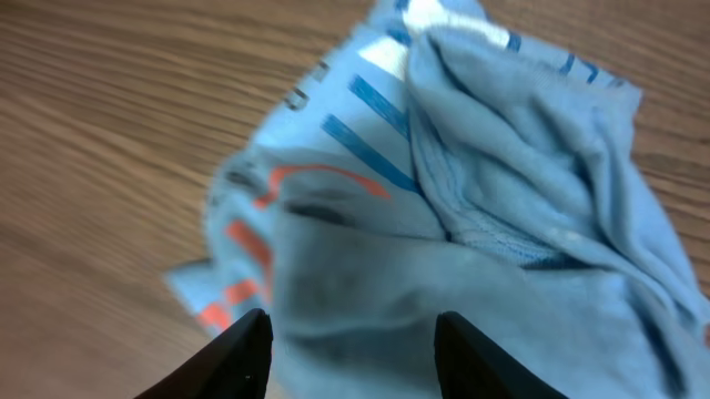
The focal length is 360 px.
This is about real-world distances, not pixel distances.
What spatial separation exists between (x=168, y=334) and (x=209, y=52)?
154 millimetres

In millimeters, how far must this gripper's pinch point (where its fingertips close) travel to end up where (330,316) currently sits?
35

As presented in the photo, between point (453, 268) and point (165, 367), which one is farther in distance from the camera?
point (165, 367)

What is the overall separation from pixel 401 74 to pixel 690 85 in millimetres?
142

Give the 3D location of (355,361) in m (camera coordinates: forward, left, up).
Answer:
(0.128, -0.001, -0.058)

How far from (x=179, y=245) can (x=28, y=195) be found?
93 mm

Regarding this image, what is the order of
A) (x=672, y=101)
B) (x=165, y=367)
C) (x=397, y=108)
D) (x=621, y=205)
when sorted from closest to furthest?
(x=621, y=205)
(x=397, y=108)
(x=672, y=101)
(x=165, y=367)

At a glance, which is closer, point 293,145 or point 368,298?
point 368,298

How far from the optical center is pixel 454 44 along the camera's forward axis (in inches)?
5.05

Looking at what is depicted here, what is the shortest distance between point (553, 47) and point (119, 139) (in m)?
0.225

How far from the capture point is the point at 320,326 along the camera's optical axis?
12.8 cm

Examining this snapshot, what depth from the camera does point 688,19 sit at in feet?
0.551

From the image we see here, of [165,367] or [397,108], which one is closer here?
[397,108]

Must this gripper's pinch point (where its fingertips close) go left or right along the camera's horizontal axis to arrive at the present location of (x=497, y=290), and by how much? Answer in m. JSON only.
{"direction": "right", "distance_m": 0.051}

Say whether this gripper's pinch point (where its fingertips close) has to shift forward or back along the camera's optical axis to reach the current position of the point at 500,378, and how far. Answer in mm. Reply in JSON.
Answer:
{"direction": "back", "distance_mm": 36}

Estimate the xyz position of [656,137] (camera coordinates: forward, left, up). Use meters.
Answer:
(0.171, -0.147, 0.029)

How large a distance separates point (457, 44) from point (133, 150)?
6.77 inches

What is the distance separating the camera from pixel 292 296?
130 millimetres

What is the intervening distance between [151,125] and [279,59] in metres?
0.078

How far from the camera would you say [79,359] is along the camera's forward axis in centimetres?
20.3

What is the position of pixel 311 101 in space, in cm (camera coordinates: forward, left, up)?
(15.3, 1.7, 4.1)

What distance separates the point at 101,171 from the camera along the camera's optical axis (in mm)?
196

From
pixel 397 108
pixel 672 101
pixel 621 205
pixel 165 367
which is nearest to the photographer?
pixel 621 205

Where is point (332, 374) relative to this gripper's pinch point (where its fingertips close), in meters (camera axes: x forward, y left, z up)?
(0.033, 0.007, -0.028)

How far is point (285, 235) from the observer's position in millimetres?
134

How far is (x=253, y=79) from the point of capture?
18.7cm

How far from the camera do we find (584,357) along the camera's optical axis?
123 millimetres
